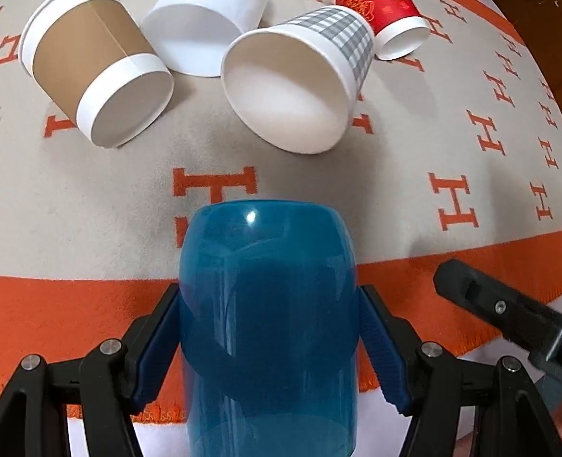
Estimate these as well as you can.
Does pixel (350,160) appear closer to the camera than pixel (175,202) in this picture? (yes/no)

no

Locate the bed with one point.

not in this picture

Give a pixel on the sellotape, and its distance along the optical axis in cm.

no sellotape in view

